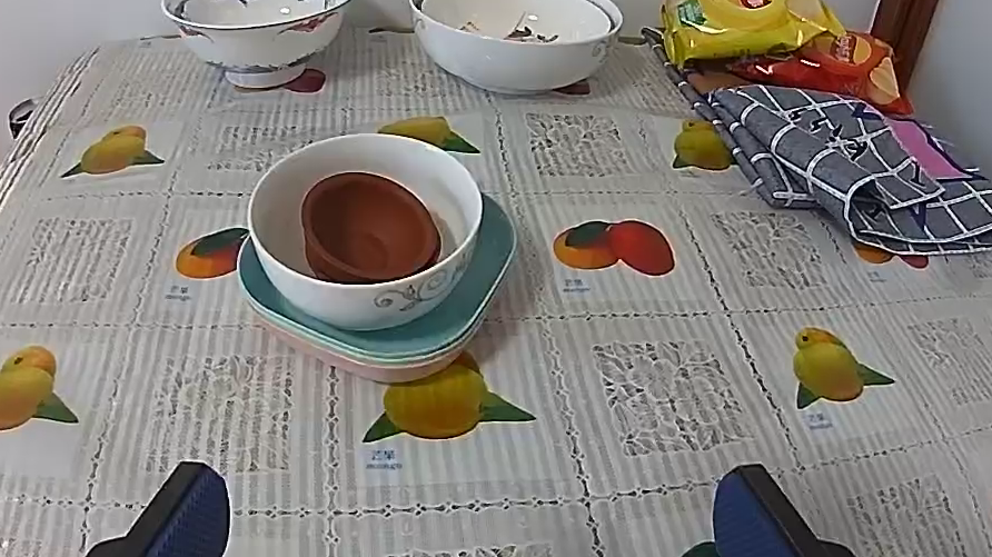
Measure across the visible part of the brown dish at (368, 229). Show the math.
Real size: about 7.0 cm
Opposite edges: (304, 227), (436, 227)
Size in pixels = 436 - 304 = 132 px
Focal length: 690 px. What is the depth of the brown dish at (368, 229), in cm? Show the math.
Depth = focal length * real size / size in pixels = 690 * 7.0 / 132 = 36.6 cm
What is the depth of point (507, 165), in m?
0.511
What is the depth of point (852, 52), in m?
0.614
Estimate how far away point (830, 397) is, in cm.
37.1
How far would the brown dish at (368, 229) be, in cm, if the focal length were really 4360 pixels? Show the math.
Depth = focal length * real size / size in pixels = 4360 * 7.0 / 132 = 231.2 cm
